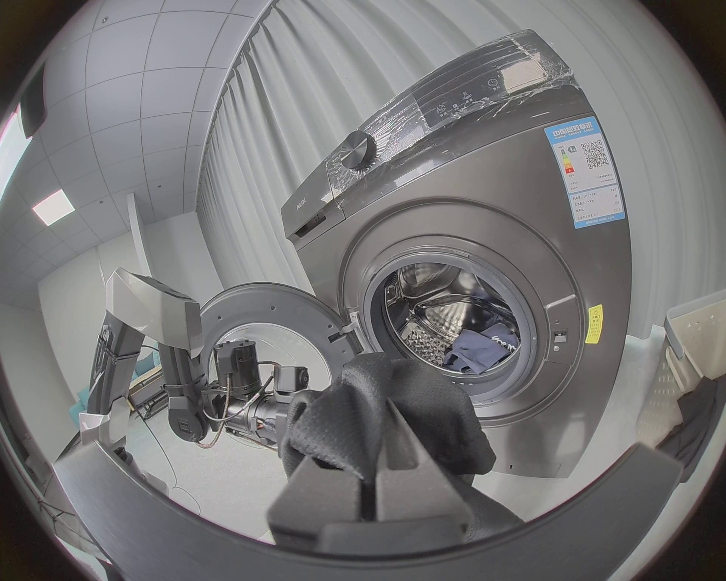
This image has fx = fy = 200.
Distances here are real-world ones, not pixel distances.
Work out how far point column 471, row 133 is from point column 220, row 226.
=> Around 3164 millimetres.
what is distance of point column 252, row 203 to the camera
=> I'd say 1518 millimetres.
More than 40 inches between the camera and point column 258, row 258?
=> Yes
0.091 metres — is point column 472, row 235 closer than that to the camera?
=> No
